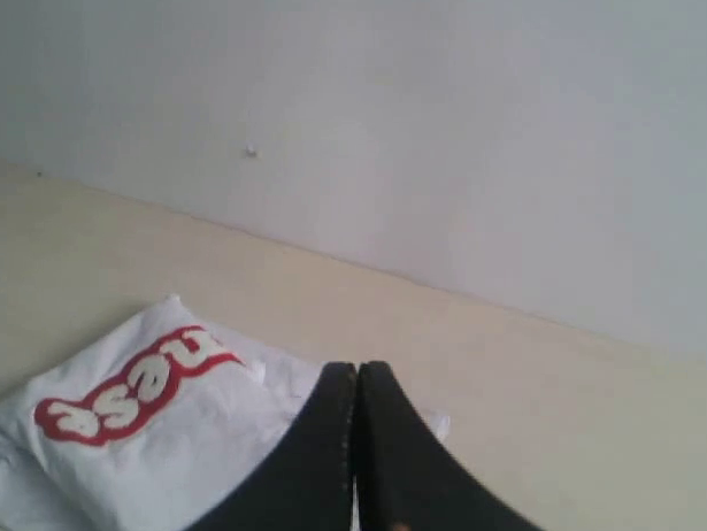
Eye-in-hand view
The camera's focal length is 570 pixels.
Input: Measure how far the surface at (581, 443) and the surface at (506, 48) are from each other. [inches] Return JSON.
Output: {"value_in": 13.8}
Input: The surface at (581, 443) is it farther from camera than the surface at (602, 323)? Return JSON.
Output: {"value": false}
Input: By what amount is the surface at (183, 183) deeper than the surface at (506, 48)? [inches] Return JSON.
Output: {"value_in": 10.2}
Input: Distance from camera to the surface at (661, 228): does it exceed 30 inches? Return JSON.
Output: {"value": false}
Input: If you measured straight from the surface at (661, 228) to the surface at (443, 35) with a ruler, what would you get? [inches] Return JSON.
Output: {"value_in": 10.5}
